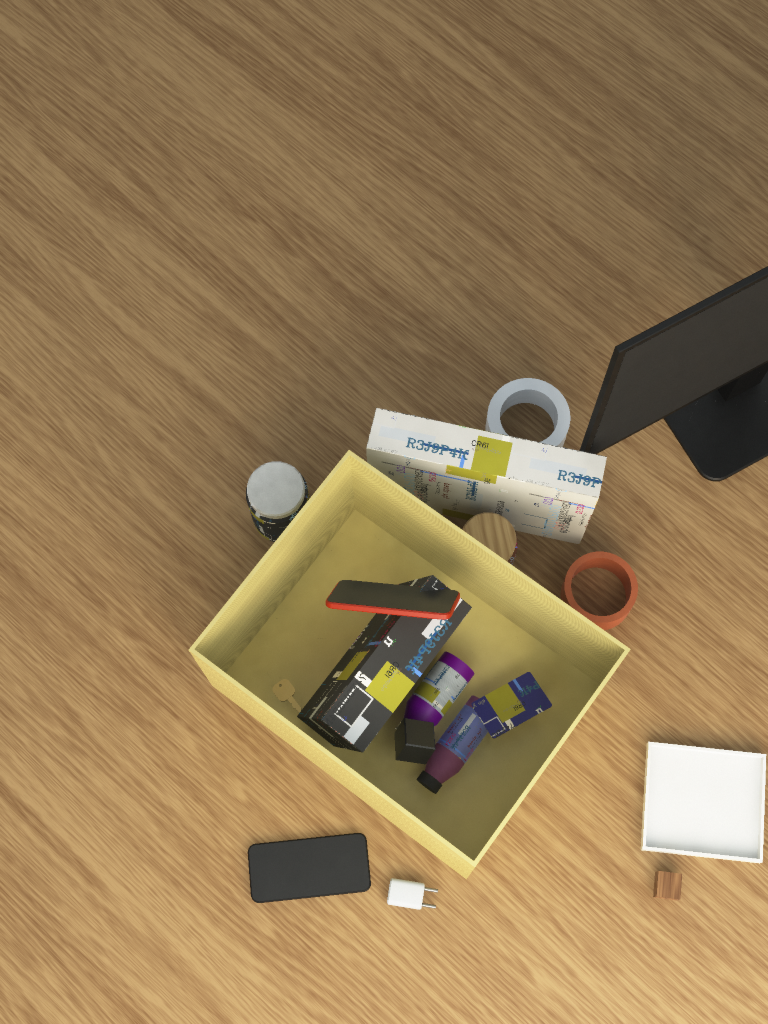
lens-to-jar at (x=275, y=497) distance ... 1.84 meters
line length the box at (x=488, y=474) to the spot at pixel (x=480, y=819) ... 0.43 meters
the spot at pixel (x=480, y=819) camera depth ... 1.83 meters
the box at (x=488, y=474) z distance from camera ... 1.76 meters
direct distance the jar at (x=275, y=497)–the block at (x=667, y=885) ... 0.67 meters
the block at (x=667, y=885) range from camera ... 1.79 meters
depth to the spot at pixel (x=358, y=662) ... 1.75 meters
